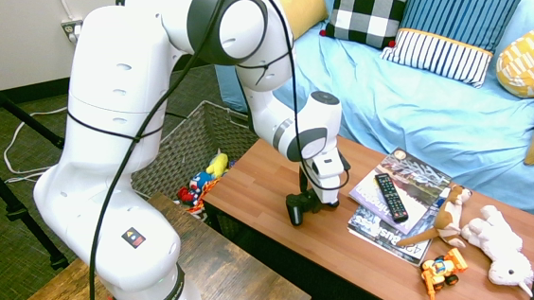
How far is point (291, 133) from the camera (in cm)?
83.9
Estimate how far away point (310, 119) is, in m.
0.851
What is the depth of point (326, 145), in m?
0.890
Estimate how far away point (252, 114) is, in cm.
88.3
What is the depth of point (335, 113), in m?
0.879
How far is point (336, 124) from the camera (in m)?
0.901
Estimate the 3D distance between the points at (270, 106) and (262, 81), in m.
0.223
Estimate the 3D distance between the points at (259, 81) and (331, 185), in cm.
38.3
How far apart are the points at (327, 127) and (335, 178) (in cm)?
14.2
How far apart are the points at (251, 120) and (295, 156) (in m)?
0.142
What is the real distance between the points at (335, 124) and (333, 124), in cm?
0.7
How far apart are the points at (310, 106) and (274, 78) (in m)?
0.227
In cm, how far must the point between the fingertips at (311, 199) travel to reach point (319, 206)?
5.7
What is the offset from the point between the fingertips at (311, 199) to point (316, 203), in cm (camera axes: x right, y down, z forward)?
1.2, 0.6, -5.7
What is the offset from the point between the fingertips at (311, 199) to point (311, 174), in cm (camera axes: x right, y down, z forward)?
-0.4, -7.6, -8.3
